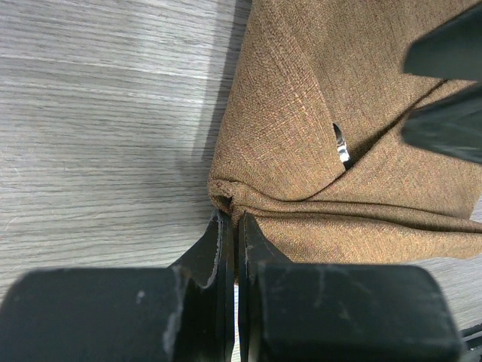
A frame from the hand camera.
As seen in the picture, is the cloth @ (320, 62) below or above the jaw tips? above
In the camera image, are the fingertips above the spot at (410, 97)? no
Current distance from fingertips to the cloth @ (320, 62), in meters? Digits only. 0.092
